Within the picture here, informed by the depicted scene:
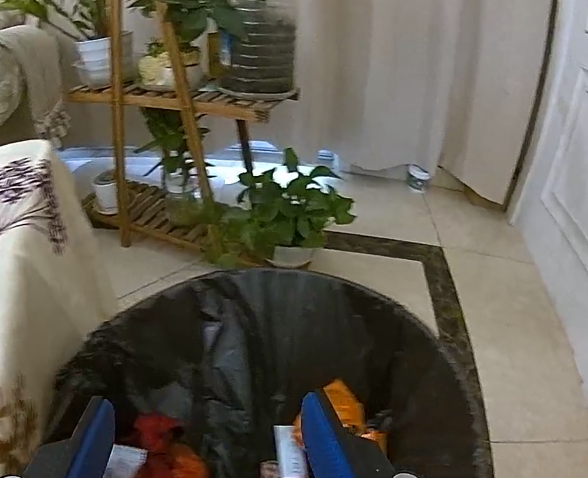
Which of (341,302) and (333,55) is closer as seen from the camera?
(341,302)

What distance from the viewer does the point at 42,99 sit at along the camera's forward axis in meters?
0.954

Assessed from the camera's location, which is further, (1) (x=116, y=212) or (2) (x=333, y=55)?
(2) (x=333, y=55)

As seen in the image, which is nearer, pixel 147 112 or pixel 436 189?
pixel 147 112

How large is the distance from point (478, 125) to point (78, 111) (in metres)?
1.531

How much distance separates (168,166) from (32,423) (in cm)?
89.2

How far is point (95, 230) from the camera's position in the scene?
1.209 metres

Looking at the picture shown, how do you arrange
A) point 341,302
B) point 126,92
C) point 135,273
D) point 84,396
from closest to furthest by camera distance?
point 84,396 < point 341,302 < point 126,92 < point 135,273

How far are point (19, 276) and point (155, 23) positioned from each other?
100.3 cm

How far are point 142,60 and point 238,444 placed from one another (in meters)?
0.909

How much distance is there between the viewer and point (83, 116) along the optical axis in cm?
143.1

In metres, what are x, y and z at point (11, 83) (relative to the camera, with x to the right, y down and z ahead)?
(-0.611, -0.388, 0.736)

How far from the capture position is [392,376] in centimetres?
29.5

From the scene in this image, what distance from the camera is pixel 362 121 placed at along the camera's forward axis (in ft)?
4.897

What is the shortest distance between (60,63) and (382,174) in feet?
4.364

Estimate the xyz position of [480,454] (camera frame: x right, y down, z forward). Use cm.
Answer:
(11.6, 11.7, 20.1)

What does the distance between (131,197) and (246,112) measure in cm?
59.4

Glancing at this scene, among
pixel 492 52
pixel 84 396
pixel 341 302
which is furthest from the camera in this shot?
pixel 492 52

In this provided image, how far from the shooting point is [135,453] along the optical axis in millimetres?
193

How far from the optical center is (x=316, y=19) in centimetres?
129.4

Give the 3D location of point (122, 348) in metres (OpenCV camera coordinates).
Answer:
(-0.118, 0.075, 0.262)

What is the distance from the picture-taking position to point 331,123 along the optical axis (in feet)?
5.112

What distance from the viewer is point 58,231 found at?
11.21 inches
